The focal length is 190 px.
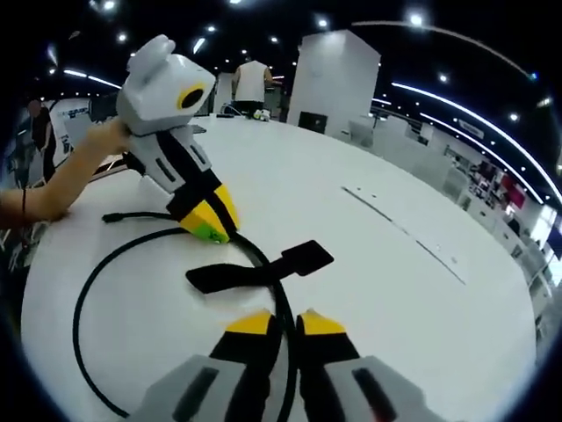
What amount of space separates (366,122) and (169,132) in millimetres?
2545

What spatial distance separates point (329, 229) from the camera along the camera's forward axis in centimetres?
22.3

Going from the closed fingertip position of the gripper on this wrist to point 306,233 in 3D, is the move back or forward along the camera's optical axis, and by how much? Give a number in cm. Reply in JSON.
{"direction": "forward", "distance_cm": 8.2}

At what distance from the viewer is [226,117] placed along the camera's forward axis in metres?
1.263

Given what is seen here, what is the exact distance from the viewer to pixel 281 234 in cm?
20.1

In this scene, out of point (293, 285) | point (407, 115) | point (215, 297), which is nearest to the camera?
point (215, 297)

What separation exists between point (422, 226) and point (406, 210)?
5.4 cm

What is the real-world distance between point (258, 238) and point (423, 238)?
0.266 metres

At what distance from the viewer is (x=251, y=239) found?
0.611 ft

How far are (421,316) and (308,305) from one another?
12.0 cm

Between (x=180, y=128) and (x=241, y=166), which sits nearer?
(x=180, y=128)

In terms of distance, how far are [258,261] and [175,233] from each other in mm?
95

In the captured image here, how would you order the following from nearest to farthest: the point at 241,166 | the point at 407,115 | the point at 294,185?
1. the point at 294,185
2. the point at 241,166
3. the point at 407,115

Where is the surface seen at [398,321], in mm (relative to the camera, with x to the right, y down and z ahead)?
(102, 88, 126)

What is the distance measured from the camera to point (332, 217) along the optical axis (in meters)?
0.247

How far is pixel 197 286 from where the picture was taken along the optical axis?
0.120 meters

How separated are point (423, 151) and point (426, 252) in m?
0.780

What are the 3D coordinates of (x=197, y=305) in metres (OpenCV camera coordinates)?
(-0.064, 0.061, 0.117)

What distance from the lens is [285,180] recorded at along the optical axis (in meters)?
0.325

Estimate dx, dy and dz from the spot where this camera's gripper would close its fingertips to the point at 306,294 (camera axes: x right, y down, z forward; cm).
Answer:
(0.7, 0.2, 1.6)

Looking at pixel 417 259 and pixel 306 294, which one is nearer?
pixel 306 294

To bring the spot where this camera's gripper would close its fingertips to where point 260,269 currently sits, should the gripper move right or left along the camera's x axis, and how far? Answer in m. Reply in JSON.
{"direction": "left", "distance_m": 0.031}

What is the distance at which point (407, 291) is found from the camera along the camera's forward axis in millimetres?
155

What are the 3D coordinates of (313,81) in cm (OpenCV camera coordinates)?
(47.5, -232.6, 234.1)

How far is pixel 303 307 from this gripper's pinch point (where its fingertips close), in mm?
11

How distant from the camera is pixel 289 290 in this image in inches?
5.67

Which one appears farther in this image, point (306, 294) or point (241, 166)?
point (241, 166)
